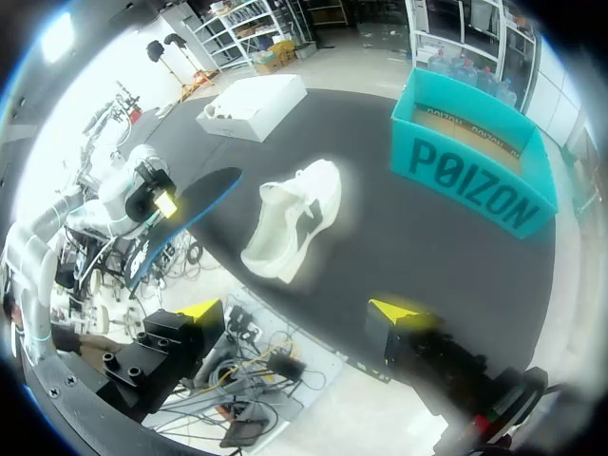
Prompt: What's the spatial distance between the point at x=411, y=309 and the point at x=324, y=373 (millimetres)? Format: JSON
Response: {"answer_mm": 812}

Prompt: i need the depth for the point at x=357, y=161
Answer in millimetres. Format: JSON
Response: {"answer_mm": 462}

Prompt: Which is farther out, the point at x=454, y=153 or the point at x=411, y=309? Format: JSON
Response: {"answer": "point at x=411, y=309"}

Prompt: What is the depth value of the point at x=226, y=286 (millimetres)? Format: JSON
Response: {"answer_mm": 1334}

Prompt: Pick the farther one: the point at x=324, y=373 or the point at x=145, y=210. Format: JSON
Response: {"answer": "point at x=324, y=373"}

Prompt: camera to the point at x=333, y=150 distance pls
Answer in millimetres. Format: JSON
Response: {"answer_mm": 498}

